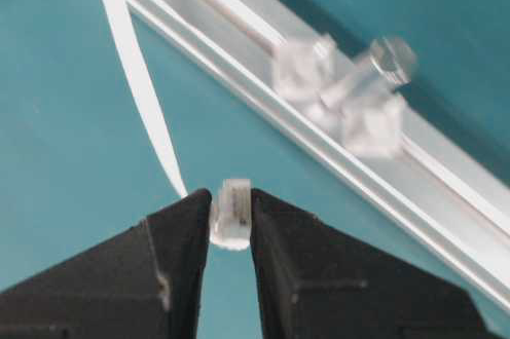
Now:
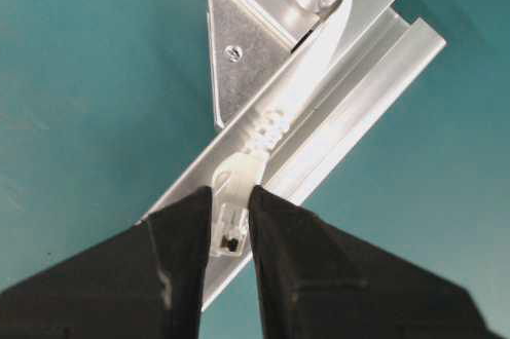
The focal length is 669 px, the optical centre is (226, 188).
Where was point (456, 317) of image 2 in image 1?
on the gripper
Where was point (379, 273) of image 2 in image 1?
on the gripper
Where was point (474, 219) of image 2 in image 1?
out of view
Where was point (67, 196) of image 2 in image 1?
out of view
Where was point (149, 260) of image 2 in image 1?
on the gripper
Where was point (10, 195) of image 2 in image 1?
out of view
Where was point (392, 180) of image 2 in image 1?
out of view
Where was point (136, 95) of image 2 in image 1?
out of view
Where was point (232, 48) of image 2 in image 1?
out of view
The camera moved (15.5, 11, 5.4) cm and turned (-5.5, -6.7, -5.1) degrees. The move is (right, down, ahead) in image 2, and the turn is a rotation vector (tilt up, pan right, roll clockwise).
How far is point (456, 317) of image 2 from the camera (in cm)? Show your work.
Match in image 1: it moves with the camera, so can't triangulate
Depth by eye: about 8.1 cm
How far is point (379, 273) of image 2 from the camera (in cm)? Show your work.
Match in image 1: it moves with the camera, so can't triangulate
Depth by eye: about 9.2 cm
